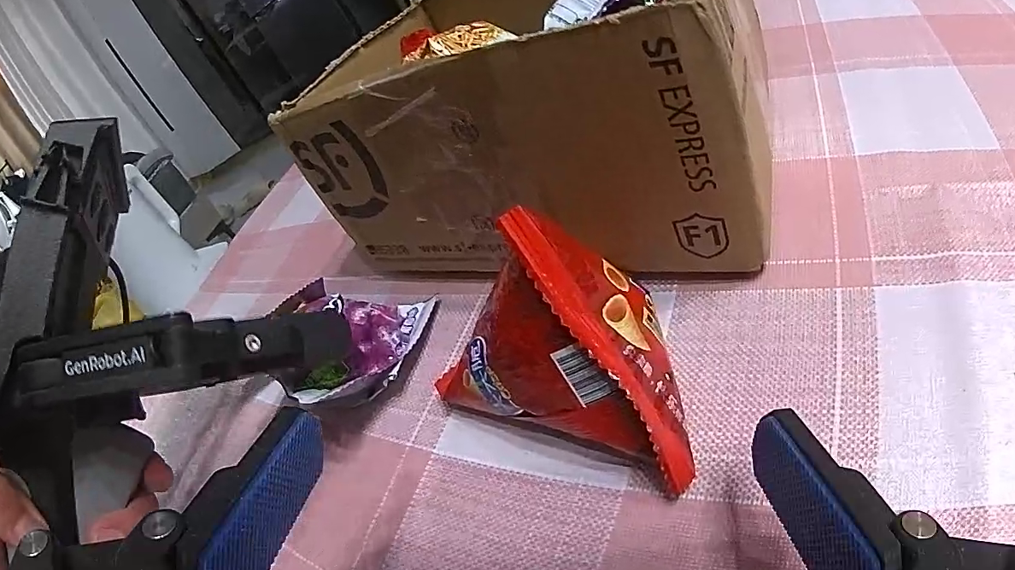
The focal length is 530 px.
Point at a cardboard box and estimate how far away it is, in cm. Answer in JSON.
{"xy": [624, 126], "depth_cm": 16.1}
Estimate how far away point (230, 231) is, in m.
1.962
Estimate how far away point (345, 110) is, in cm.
20.4
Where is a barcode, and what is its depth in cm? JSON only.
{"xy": [591, 385], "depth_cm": 14.8}
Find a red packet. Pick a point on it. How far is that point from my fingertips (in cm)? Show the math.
Where the fingertips would meet: at (540, 411), depth ≈ 12.9 cm
Red packet: at (567, 350), depth ≈ 14.7 cm
Forward = object depth - fingertip depth = 14.7 - 12.9 = 1.8 cm
Right of the fingertips ≈ 0.8 cm
Down from the fingertips ≈ -1.3 cm
Distance = √(forward² + right² + down²) = √(1.8² + 0.8² + (-1.3)²) = 2.4 cm
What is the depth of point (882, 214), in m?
0.183
